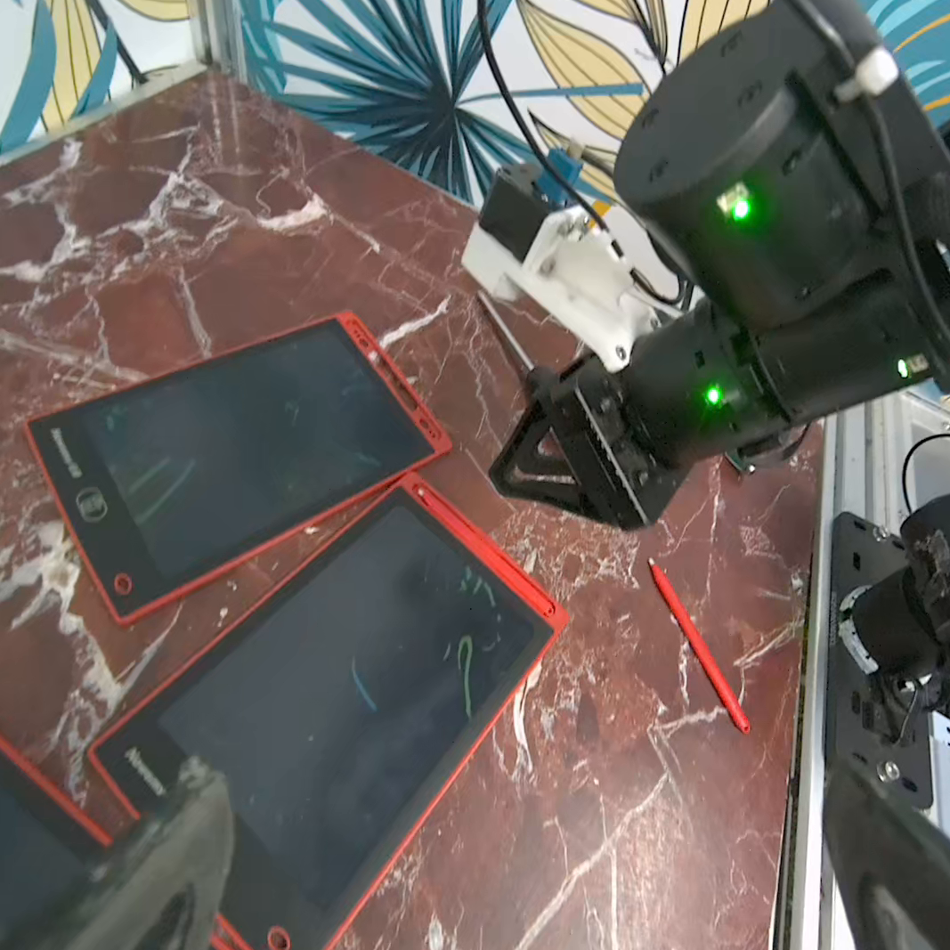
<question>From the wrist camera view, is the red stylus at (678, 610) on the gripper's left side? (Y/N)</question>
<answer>N</answer>
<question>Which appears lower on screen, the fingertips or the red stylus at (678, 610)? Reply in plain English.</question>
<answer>In the picture, the fingertips appear lower than the red stylus at (678, 610).</answer>
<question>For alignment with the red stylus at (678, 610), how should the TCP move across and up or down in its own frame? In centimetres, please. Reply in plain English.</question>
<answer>Aligning the claw with the red stylus at (678, 610) in the gripper's frame takes 10.7 cm right and 19.6 cm down.</answer>
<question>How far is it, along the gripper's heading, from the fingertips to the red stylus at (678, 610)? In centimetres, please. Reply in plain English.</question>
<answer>The approach-axis offset between the TCP and the red stylus at (678, 610) is 26.2 cm.</answer>
